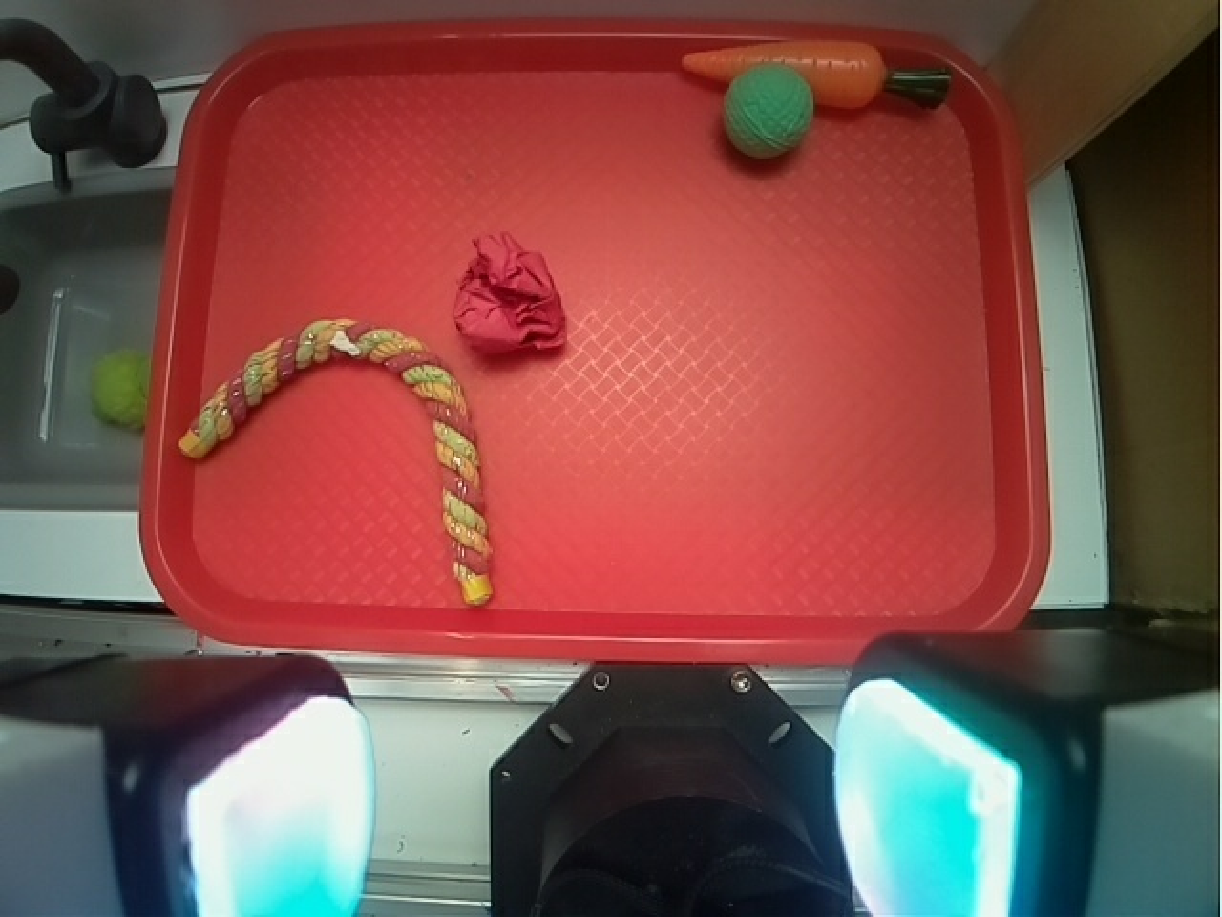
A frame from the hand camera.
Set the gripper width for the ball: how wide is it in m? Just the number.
0.04
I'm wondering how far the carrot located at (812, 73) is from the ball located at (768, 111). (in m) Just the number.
0.03
